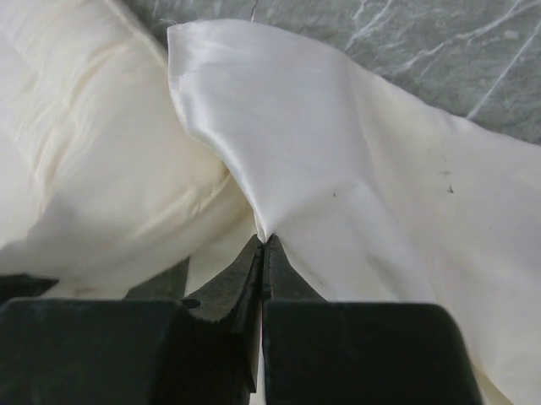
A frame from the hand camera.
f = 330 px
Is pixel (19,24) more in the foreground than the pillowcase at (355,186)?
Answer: No.
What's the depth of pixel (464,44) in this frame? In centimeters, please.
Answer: 23.5 cm.
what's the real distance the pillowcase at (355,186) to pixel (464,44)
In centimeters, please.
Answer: 13.3 cm.
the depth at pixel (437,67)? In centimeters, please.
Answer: 24.3 cm.
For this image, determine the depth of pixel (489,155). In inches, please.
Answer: 9.2 in.
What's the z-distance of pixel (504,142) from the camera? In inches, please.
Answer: 9.1 in.
